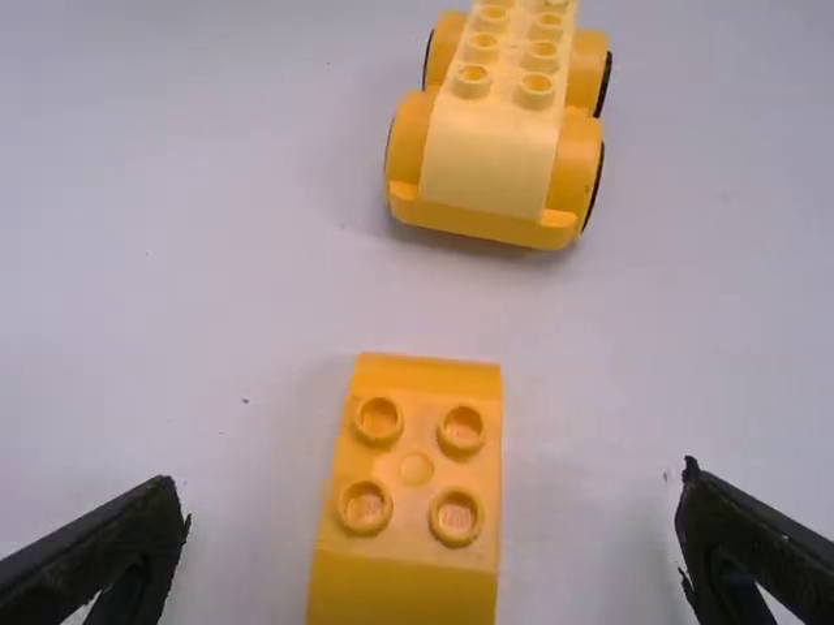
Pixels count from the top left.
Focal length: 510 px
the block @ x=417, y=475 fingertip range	0.9 centimeters
